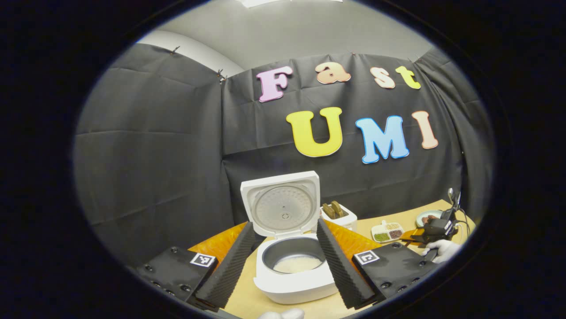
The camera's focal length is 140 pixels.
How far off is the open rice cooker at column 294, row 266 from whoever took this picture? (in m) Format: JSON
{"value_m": 0.398}
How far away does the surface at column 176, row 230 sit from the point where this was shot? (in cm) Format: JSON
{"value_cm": 52.0}
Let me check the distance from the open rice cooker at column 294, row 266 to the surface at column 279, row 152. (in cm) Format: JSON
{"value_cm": 74.9}
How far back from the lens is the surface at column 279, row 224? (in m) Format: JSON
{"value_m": 0.481}
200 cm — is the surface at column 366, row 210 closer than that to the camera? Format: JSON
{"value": true}
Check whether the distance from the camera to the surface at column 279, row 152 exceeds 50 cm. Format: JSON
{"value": true}
